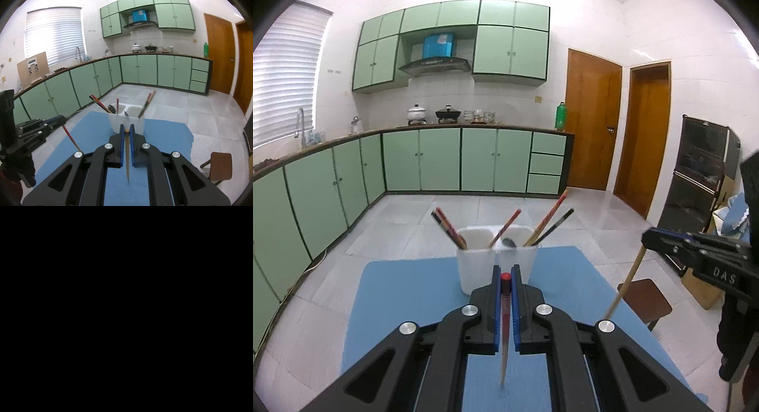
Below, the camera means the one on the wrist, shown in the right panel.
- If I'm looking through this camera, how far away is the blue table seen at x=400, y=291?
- I'd estimate 0.35 meters.
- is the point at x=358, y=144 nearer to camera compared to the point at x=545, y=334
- nope
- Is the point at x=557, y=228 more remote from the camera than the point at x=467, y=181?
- nope
